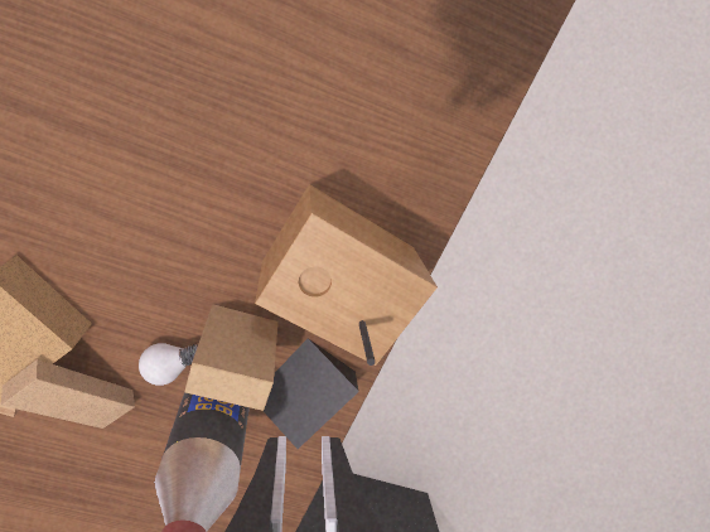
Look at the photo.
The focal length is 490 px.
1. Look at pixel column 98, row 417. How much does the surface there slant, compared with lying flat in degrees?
30
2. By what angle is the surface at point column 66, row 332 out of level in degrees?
90
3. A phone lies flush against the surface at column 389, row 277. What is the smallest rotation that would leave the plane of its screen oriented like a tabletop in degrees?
0
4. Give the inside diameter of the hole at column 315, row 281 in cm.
2
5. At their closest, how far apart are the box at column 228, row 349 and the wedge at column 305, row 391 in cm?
2
